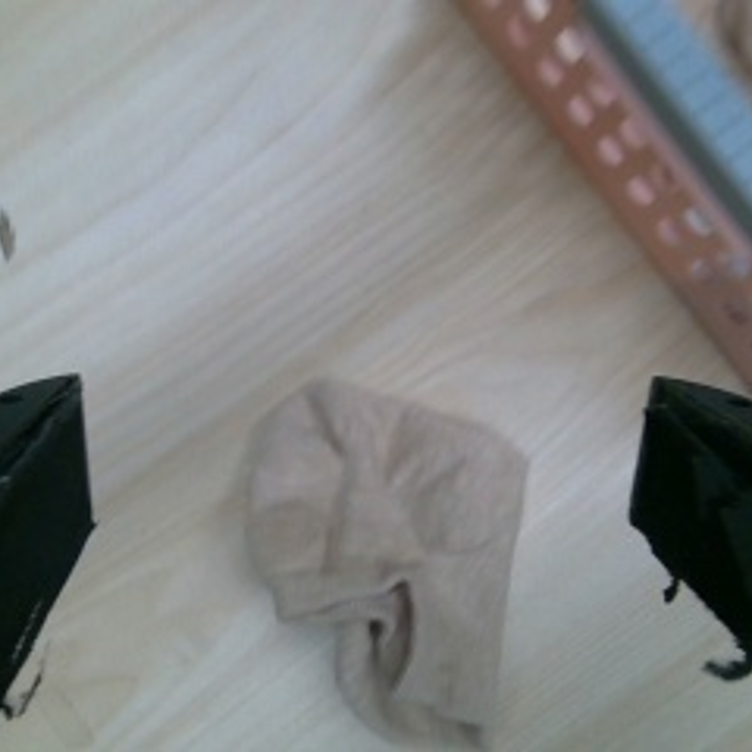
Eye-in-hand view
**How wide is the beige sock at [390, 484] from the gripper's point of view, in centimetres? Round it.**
Approximately 9 cm

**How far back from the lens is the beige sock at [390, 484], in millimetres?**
Approximately 225 mm

